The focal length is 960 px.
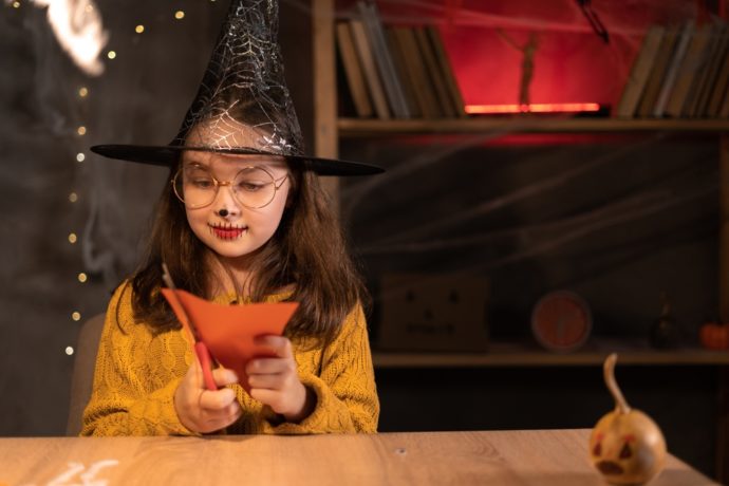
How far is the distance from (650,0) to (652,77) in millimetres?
345

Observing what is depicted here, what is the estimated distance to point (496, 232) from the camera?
3.05 metres

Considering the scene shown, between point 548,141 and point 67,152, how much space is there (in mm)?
1494

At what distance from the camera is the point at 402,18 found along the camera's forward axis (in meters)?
2.94

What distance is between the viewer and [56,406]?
293 cm

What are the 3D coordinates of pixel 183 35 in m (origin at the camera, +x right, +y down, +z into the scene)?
(-0.56, -0.64, 2.93)

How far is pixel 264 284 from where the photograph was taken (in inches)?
65.0

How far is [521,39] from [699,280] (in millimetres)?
963

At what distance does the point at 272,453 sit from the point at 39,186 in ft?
6.60

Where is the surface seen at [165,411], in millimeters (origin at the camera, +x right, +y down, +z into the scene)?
(-282, 239, 1354)

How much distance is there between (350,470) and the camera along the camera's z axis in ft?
3.53

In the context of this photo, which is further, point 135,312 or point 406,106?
point 406,106

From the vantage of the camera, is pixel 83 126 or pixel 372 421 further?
pixel 83 126

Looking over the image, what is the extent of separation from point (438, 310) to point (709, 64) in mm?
1059

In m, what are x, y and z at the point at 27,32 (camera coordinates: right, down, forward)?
(-1.01, -0.63, 2.88)

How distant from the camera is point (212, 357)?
3.98 ft

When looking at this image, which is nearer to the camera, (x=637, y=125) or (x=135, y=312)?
(x=135, y=312)

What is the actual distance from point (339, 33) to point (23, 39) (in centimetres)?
96

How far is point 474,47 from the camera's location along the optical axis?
3.03 m

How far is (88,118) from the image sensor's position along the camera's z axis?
2.89 m

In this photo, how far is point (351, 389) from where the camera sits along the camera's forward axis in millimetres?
1576
